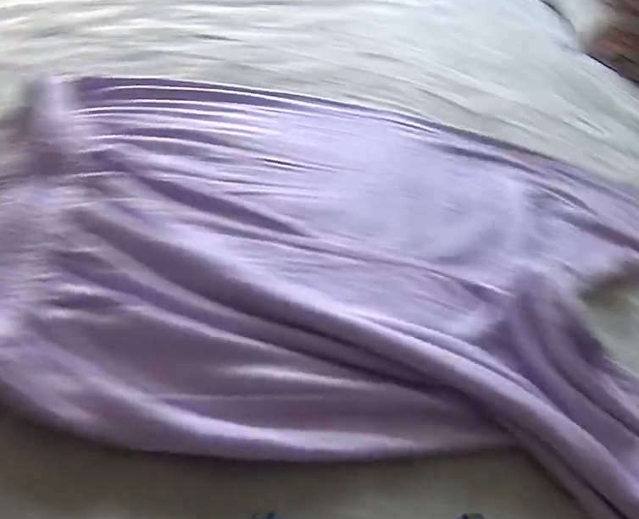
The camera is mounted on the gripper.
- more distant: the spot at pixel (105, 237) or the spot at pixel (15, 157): the spot at pixel (15, 157)
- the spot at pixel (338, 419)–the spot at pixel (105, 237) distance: 113 millimetres
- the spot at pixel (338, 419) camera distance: 196 millimetres
